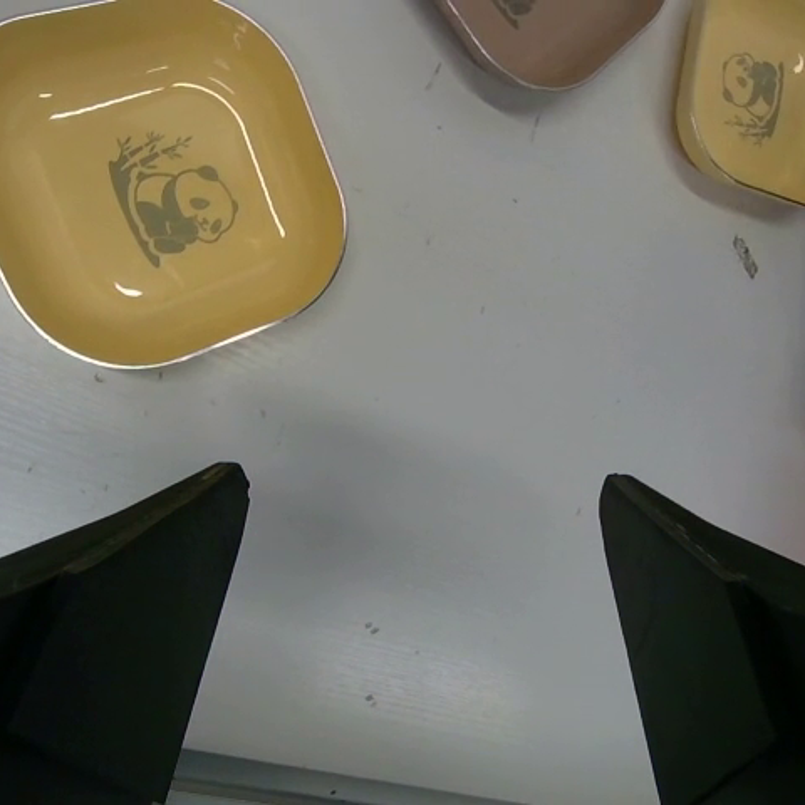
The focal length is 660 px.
distance, fingertips to the yellow dish seen at x=131, y=143:
24 cm
